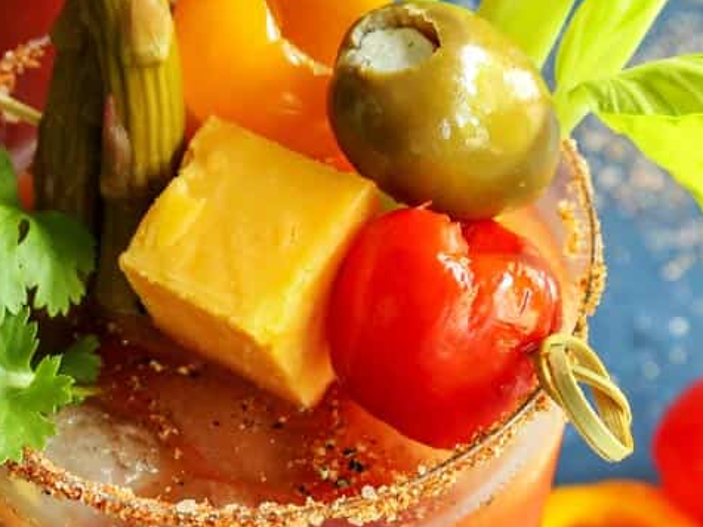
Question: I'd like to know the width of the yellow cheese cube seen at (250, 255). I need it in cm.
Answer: 2.6 cm

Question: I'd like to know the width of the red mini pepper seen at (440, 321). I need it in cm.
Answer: 2.5 cm

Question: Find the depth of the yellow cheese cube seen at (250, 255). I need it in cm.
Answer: 33.7 cm

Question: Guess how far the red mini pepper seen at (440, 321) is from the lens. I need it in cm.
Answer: 32.7 cm

